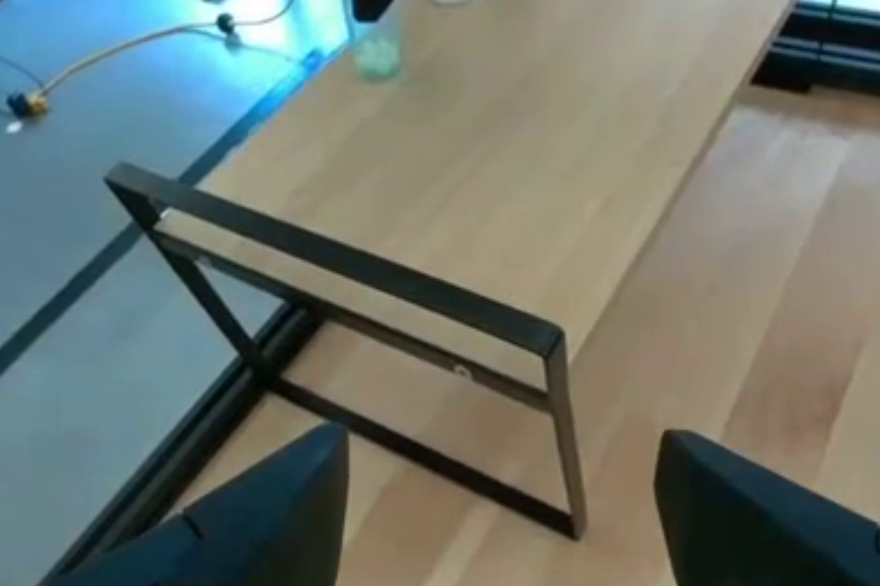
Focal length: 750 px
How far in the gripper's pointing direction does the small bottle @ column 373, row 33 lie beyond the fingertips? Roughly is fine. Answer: About 30 cm.
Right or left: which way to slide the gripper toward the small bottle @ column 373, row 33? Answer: Left.
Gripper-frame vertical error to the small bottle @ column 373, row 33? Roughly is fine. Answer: 7 cm up.
